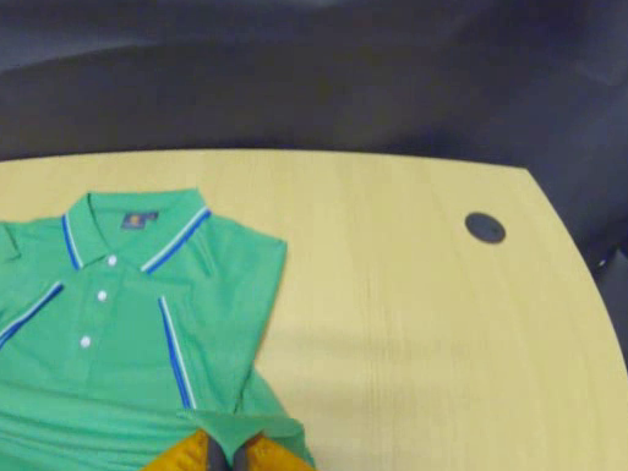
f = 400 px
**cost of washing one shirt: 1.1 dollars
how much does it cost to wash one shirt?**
1.1 dollars

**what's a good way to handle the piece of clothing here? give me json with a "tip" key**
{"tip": "pinch the fabric gently at an edge and move slowly so it doesn't bunch up or snag"}

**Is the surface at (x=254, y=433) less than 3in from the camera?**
No.

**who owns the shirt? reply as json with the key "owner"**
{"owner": "can't tell from the photo"}

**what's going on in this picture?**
a green polo shirt with blue and white trim is lying on a light wooden table, with a yellow-orange gripper at the bottom edge holding or touching the fabric.

